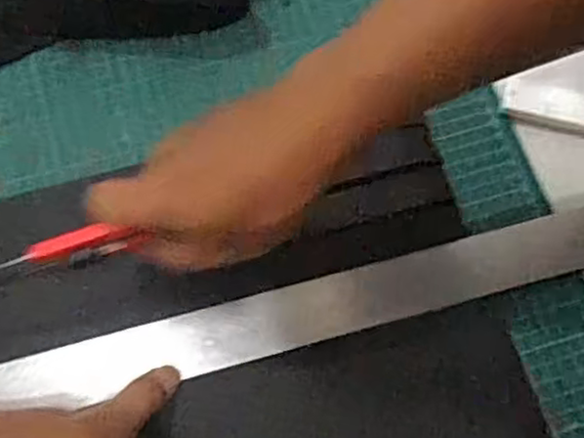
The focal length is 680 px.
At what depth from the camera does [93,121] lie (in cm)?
45.3

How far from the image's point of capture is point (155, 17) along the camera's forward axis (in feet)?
1.559

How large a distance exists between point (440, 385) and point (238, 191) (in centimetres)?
20.3

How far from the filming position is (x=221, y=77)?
478 millimetres

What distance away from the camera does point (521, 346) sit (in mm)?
448

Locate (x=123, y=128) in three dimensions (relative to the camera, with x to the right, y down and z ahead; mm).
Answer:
(-116, -62, 453)

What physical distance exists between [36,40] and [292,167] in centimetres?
25.5

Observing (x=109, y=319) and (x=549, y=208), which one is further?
(x=549, y=208)

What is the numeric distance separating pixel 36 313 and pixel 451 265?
0.852ft

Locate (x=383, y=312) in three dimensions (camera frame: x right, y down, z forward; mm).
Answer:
(55, 58, 434)

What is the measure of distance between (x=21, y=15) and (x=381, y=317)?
318 millimetres

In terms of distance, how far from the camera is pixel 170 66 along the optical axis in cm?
47.4

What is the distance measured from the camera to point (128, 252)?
362 millimetres

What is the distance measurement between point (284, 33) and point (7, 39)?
198mm

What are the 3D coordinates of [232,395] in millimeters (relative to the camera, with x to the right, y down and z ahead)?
(-37, 106, 412)

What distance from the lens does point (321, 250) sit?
434 mm

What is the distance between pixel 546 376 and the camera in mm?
447

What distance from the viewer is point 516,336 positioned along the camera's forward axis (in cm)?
44.8

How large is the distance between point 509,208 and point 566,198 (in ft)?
0.143
